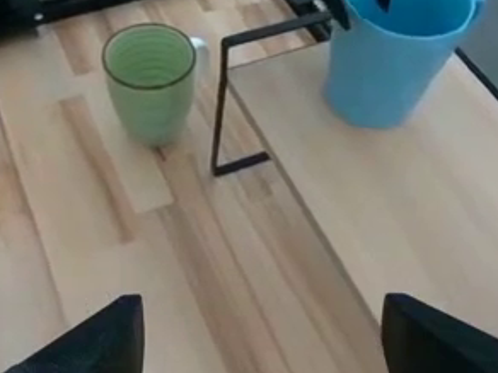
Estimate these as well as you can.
Starting at the camera, which would the arm touch after the shorter straight move, the blue mug at (x=389, y=55) or the green mug at (x=150, y=55)?
Answer: the blue mug
Does the green mug at (x=150, y=55) sit sideways between the blue mug at (x=389, y=55) and the image's right edge?
Answer: no
If a card slides sideways across the lens and the blue mug at (x=389, y=55) is still visible after the green mug at (x=150, y=55) is hidden, which side did the card come from, left or right?
Answer: left
